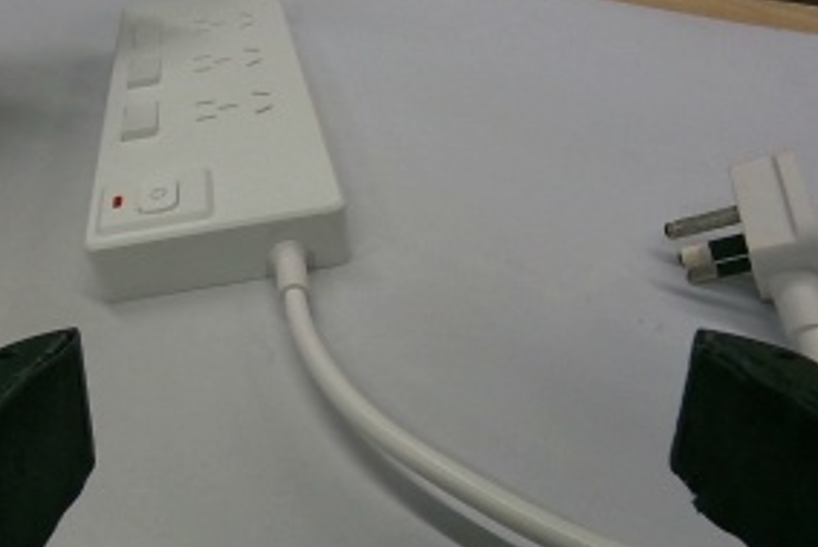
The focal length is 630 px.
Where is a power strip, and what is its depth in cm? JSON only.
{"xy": [215, 180], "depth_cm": 22.0}
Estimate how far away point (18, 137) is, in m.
0.303
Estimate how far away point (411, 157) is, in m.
0.263
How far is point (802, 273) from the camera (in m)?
0.173
